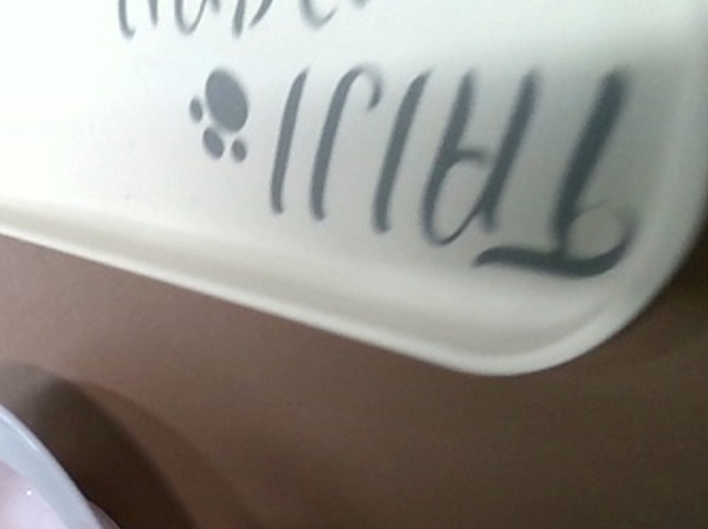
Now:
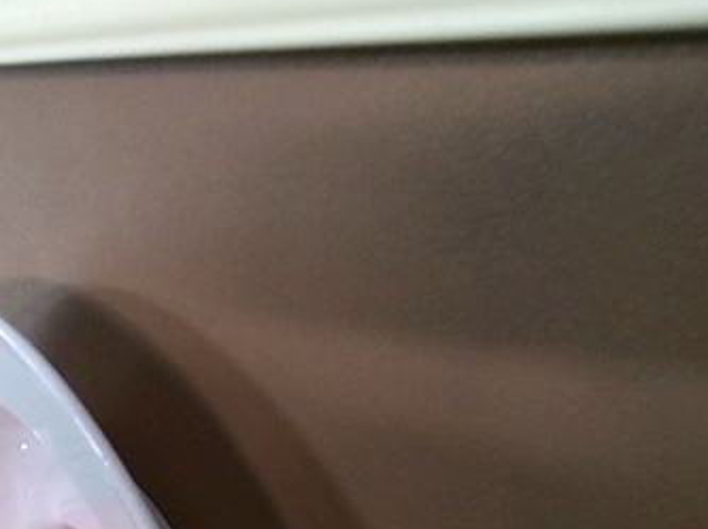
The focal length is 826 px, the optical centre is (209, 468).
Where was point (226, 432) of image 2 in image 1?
[173, 493]
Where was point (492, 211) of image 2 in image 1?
[317, 389]
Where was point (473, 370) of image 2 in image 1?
[314, 476]
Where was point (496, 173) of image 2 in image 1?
[318, 369]
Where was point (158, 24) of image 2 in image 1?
[119, 237]
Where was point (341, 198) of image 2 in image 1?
[236, 362]
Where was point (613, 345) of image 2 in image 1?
[381, 474]
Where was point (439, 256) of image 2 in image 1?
[292, 408]
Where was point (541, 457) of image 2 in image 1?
out of view
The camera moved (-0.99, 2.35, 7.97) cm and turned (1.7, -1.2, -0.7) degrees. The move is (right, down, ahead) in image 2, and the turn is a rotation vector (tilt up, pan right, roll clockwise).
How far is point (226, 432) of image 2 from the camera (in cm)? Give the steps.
In image 1: (173, 493)
Lens distortion: small
Without the rotation = (173, 493) rotated by (-1.7, 1.2, 0.7) degrees = (190, 517)
Disparity in y = 517 − 432 = 85 px
Pixels from centre = 517 − 468 = 49 px
Depth = (focal length × move down − pixels from centre × move ahead) / disparity = (826 × 2.35 − 49 × 7.97) / 85 = (1941.1 − 390.53) / 85 = 1550.57 / 85 = 18.2 cm
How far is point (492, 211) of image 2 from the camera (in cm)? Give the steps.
In image 1: (317, 389)
Lens distortion: small
Without the rotation = (317, 389) rotated by (-1.7, 1.2, 0.7) degrees = (335, 415)
Disparity in y = 415 − 211 = 204 px
Pixels from centre = 415 − 468 = -53 px
Depth = (focal length × move down − pixels from centre × move ahead) / disparity = (826 × 2.35 − (-53) × 7.97) / 204 = (1941.1 − (-422.41)) / 204 = 2363.51 / 204 = 11.6 cm
